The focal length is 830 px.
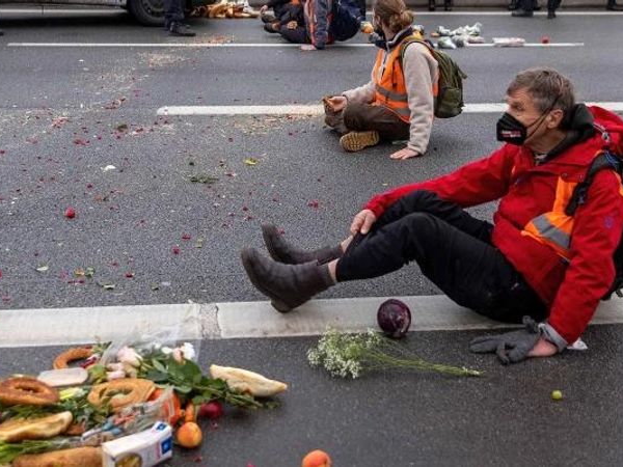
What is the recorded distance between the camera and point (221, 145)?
6.65m

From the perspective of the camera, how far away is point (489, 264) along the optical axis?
3.64m

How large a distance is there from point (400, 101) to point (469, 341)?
3227mm

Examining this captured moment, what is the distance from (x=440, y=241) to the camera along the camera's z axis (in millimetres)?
3635

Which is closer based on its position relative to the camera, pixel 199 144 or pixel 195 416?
pixel 195 416

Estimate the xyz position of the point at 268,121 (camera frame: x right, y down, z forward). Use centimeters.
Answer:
(-38, -99, 734)

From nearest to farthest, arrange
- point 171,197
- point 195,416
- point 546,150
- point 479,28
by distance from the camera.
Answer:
point 195,416
point 546,150
point 171,197
point 479,28

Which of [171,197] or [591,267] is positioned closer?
[591,267]

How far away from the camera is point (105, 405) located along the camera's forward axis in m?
2.96

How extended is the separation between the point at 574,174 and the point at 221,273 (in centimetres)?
187

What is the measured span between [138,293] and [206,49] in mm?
7029

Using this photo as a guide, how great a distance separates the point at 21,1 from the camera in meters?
12.0

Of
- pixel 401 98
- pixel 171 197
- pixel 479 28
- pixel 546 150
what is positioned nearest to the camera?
pixel 546 150

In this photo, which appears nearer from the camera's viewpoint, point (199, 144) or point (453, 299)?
point (453, 299)

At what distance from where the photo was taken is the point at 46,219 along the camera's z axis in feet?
16.6

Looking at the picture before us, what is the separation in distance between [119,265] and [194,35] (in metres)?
7.69

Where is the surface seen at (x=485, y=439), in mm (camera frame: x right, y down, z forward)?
(646, 766, 3077)

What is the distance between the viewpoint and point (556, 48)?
11.4m

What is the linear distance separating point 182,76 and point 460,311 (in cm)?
584

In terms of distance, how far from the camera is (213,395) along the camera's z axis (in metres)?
3.16

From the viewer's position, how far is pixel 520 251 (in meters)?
3.61

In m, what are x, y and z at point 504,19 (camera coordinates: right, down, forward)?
(3.30, -3.67, 14.17)

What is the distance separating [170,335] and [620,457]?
6.04 ft
